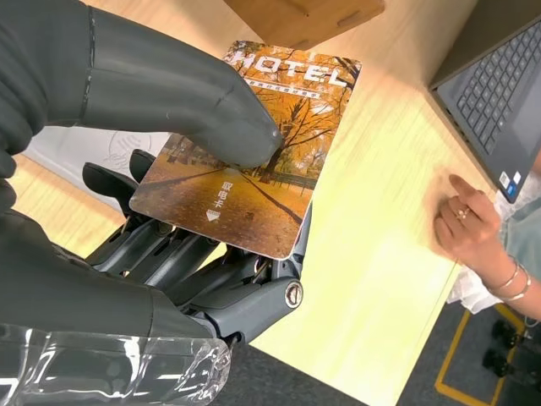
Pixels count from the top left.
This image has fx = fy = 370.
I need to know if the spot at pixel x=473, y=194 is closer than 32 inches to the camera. Yes.
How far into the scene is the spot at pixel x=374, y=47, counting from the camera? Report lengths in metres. 0.402 metres.
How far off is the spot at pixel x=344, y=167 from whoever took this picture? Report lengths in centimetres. 39.7 centimetres.
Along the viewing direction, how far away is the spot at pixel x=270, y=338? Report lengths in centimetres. 37.1 centimetres.
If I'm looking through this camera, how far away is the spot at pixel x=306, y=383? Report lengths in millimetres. 1339 millimetres.
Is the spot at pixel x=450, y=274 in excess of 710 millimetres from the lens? No.
